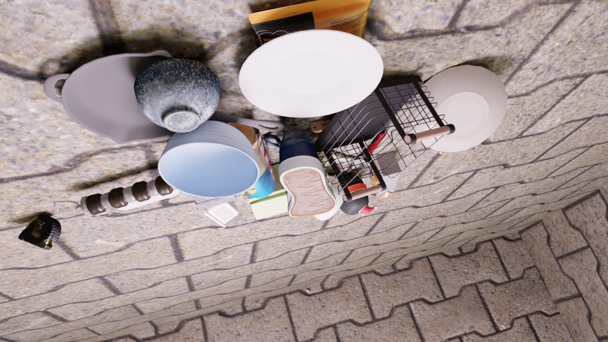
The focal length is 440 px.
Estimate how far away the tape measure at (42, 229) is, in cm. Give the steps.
Opposite edges: (28, 223), (57, 240)
Physical size parallel to the image plane ~ 6.7 cm
Size in pixels = sqrt((57 - 28)**2 + (240 - 223)**2) = 34 px
Distance from the camera = focal length * physical size / size in pixels = 440 * 6.7 / 34 = 86.7 cm
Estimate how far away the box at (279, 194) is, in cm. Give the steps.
Opposite edges: (312, 157), (256, 218)
Physical size parallel to the image plane ~ 18.6 cm
Size in pixels = sqrt((312 - 256)**2 + (218 - 157)**2) = 83 px
Distance from the camera = focal length * physical size / size in pixels = 440 * 18.6 / 83 = 98.6 cm
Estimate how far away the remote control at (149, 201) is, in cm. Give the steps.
Opposite edges: (117, 209), (178, 192)
Physical size parallel to the image plane ~ 13.6 cm
Size in pixels = sqrt((178 - 117)**2 + (209 - 192)**2) = 63 px
Distance from the camera = focal length * physical size / size in pixels = 440 * 13.6 / 63 = 95.0 cm
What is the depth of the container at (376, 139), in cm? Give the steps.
Opposite edges: (335, 176), (435, 103)
Physical size parallel to the image plane ~ 23.6 cm
Size in pixels = sqrt((435 - 335)**2 + (176 - 103)**2) = 124 px
Distance from the camera = focal length * physical size / size in pixels = 440 * 23.6 / 124 = 83.7 cm
